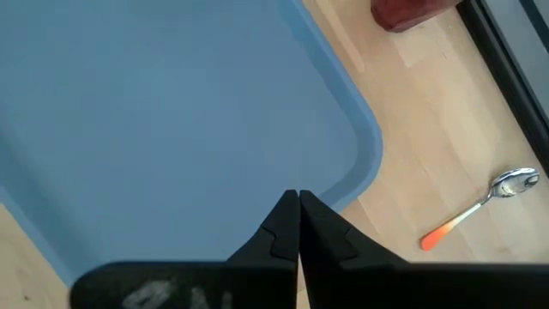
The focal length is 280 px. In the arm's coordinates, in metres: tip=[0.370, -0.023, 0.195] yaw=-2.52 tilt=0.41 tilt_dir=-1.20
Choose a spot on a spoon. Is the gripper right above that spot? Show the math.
Spoon: pixel (514, 183)
Spot straight below the gripper: (263, 177)
Gap right in the image: about 0.330 m
Gap up in the image: about -0.009 m
Image right, in the arm's axes = (cos(yaw), sin(yaw)) = (cos(-2.52), sin(-2.52)) = (-0.813, -0.582)
Image up, in the arm's axes = (-sin(yaw), cos(yaw)) = (0.582, -0.813)
Move = gap right * image right + gap up * image up = 0.330 * (-0.813, -0.582) + (-0.009) * (0.582, -0.813) = (-0.274, -0.185) m
New position = tip + move = (0.370, -0.023) + (-0.274, -0.185) = (0.096, -0.208) m
Length of the move = sqrt((-0.274)^2 + (-0.185)^2) = 0.331 m
Lined up (within 0.02 m)? 0.331 >= 0.02, so no
